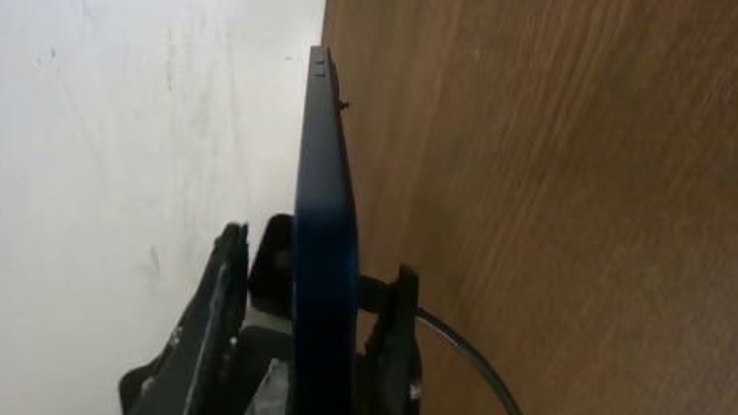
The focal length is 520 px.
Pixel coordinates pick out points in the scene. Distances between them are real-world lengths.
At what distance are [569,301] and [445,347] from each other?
0.457ft

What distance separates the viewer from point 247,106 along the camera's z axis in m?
0.462

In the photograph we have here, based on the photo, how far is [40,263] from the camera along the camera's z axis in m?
0.405

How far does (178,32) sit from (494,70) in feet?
0.776

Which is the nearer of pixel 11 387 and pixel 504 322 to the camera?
pixel 504 322

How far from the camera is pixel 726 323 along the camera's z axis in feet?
0.934

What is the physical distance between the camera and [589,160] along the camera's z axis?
1.035 feet

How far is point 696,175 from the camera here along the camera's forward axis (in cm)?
27.5

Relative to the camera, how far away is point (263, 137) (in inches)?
19.42

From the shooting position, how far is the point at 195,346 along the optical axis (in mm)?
140

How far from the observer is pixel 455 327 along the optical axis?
443 mm

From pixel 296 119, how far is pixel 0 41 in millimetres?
261

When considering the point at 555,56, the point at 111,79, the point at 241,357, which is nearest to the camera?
the point at 241,357

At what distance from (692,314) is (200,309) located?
276 millimetres

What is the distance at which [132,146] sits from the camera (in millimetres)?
406

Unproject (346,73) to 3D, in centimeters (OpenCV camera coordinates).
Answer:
(-2.1, -12.1, 46.1)

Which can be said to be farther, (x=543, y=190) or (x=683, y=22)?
(x=543, y=190)

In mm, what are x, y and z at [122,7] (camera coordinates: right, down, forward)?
(-174, -141, 346)

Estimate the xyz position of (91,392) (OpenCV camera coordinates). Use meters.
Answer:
(-0.292, 0.194, 0.521)

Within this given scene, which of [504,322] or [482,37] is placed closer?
[482,37]

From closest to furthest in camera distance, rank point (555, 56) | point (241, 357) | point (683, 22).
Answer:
point (241, 357), point (683, 22), point (555, 56)

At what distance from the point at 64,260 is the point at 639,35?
447 mm

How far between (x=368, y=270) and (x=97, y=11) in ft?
1.066
